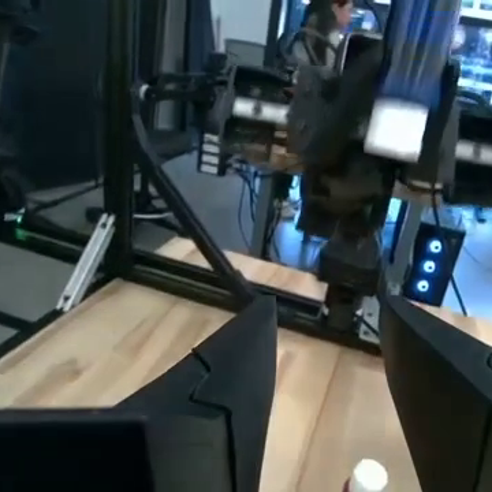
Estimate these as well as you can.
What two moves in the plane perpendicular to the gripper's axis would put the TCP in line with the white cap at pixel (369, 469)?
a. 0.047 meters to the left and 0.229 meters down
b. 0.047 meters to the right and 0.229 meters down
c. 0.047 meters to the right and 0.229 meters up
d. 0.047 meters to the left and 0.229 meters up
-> b. 0.047 meters to the right and 0.229 meters down
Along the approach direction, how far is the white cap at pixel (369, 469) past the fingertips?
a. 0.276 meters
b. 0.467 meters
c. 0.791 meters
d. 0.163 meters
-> d. 0.163 meters
